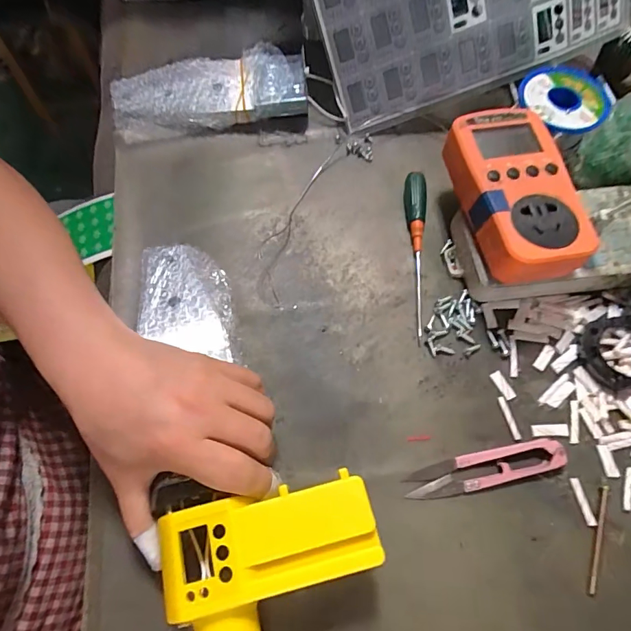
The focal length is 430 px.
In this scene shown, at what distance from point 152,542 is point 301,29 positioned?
1.579 ft

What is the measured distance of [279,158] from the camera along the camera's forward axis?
384 millimetres

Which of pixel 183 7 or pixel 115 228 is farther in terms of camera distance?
pixel 183 7

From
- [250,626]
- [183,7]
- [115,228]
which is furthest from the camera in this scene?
[183,7]

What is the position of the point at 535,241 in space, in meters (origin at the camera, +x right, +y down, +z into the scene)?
(0.139, -0.047, 0.281)

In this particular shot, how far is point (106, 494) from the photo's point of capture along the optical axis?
267mm

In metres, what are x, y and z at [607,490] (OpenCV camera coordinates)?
(0.186, 0.111, 0.286)

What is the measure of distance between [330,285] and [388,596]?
0.206 metres

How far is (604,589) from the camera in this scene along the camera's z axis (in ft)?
0.867

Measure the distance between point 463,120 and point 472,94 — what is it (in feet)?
0.311

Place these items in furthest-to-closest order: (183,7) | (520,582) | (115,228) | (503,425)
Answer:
(183,7), (115,228), (503,425), (520,582)

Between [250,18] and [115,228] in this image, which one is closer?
[115,228]

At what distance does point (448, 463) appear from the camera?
0.937 feet

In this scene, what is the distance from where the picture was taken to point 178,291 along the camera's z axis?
1.008 feet

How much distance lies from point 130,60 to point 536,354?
522 mm

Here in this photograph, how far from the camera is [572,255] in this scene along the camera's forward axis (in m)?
0.277

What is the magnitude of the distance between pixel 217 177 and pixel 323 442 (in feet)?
0.760

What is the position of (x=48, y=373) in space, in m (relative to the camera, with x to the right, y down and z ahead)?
(-0.151, 0.032, 0.238)

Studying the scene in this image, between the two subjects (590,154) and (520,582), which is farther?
(590,154)

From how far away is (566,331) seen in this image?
0.325m

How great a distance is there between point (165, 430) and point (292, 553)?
0.090 m

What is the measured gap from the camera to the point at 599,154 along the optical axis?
0.365m

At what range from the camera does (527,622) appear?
255mm
